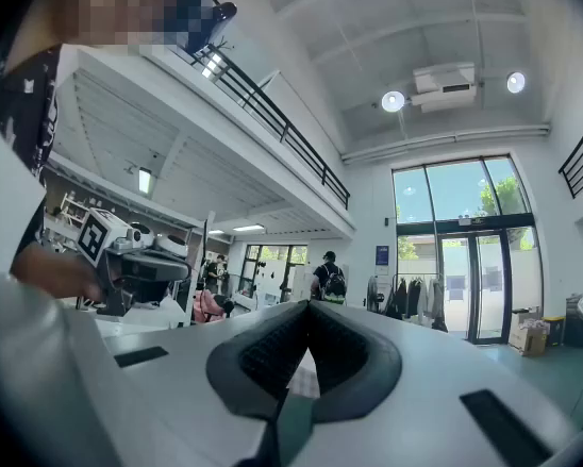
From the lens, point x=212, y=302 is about 341 cm away.
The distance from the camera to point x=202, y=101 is 124 cm.
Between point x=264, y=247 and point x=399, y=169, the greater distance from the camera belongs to point x=264, y=247.
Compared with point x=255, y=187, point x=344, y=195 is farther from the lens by 141 cm.
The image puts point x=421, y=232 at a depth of 320 cm.
